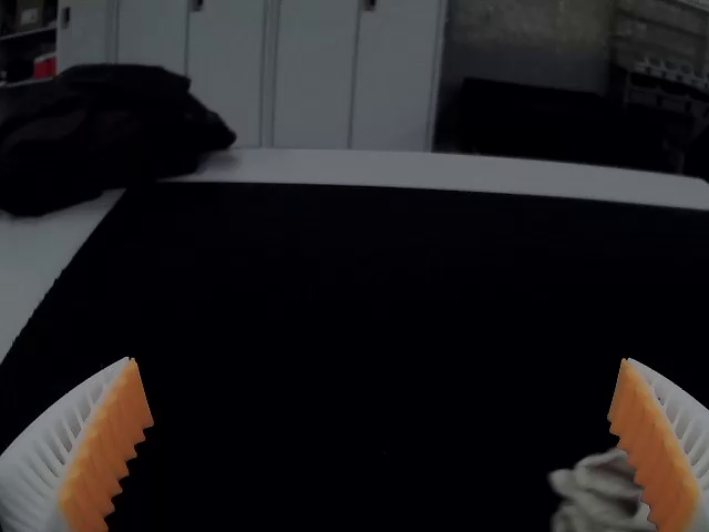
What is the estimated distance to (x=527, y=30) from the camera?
3.552m

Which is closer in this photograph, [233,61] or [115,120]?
[115,120]

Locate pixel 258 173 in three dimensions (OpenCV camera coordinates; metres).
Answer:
(-0.202, -0.163, 0.935)

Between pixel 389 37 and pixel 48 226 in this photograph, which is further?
pixel 389 37

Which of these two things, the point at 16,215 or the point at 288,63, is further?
the point at 288,63

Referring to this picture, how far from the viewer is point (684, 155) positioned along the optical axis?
10.906 ft

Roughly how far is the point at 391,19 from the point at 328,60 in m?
0.421

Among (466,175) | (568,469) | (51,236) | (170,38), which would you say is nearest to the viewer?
(568,469)

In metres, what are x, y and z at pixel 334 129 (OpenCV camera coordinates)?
(-0.298, -0.835, 3.369)

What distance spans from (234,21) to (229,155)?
2.362 m

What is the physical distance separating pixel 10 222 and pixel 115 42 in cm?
263.0

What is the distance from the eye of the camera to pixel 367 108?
10.932ft

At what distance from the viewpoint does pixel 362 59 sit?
319.3 cm

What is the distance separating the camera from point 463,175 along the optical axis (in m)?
0.990

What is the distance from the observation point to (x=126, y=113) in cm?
77.3

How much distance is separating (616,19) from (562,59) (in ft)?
1.727

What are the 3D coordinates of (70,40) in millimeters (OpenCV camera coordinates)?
(-1703, -1272, 2616)

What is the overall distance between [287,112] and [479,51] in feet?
4.231

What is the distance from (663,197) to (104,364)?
0.975 meters

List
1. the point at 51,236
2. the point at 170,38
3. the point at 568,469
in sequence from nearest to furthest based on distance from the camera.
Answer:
the point at 568,469
the point at 51,236
the point at 170,38

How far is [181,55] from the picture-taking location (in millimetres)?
3020

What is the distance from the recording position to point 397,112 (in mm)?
3363

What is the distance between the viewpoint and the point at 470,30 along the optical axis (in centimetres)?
353.6
